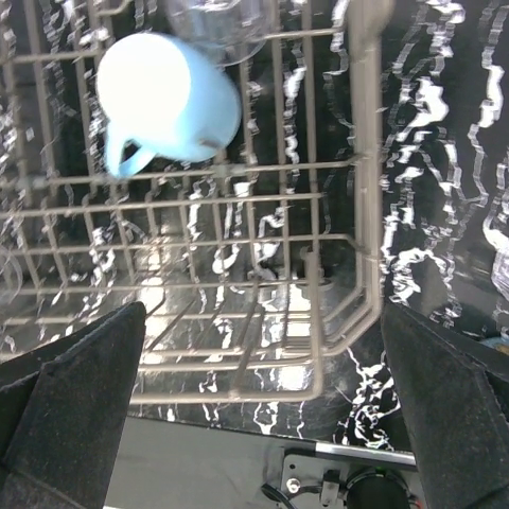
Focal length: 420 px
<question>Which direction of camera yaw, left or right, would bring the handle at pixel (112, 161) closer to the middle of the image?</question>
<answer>left</answer>
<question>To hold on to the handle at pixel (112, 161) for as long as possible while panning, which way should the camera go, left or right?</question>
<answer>left</answer>
